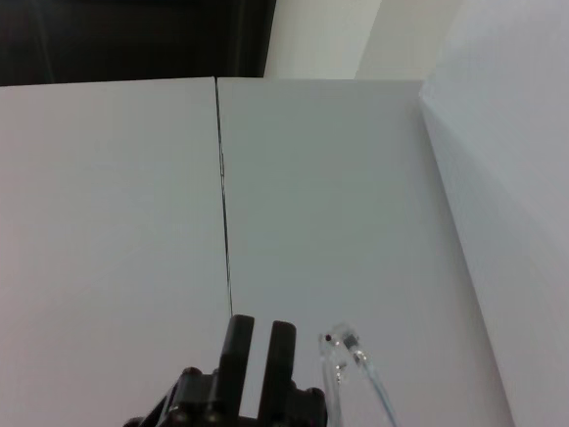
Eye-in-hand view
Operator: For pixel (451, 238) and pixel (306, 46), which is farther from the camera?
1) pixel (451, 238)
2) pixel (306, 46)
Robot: 2) pixel (306, 46)
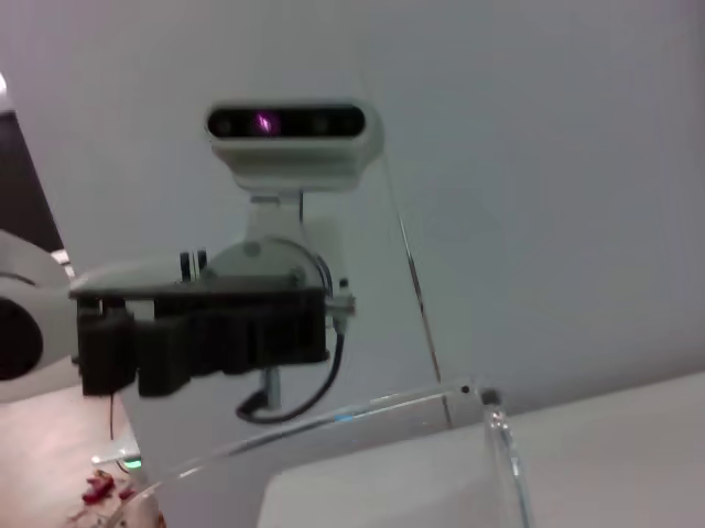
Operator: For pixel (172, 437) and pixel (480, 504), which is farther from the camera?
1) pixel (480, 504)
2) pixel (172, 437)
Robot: 2) pixel (172, 437)
